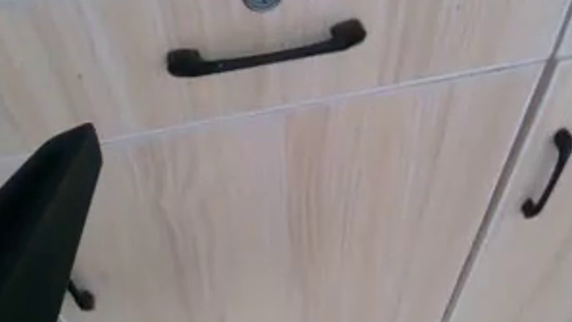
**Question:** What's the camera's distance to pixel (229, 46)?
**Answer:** Around 16.8 inches.

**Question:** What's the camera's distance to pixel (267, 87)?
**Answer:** Around 18.3 inches.

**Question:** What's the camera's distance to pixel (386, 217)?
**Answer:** Around 26.6 inches.

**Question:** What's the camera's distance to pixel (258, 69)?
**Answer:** Around 17.7 inches.

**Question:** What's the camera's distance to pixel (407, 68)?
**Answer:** Around 19.3 inches.

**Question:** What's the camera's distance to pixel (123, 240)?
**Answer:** Around 23.0 inches.

